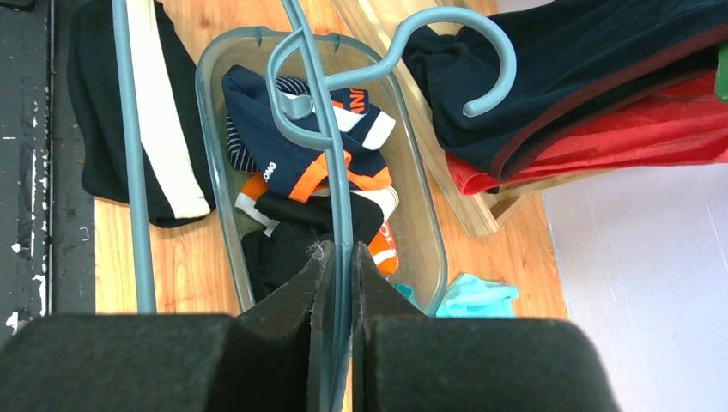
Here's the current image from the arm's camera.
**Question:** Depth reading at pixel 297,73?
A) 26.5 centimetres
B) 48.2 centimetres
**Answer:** B) 48.2 centimetres

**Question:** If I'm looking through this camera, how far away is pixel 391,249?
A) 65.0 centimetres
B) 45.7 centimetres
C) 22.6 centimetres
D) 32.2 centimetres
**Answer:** B) 45.7 centimetres

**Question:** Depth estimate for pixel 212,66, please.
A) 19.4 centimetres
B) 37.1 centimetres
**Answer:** B) 37.1 centimetres

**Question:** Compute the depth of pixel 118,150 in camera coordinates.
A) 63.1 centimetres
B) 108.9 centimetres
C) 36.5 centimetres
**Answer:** C) 36.5 centimetres

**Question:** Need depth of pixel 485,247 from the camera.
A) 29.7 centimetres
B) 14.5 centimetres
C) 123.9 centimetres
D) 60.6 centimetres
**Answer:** D) 60.6 centimetres

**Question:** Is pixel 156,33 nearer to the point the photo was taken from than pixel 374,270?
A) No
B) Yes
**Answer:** A) No

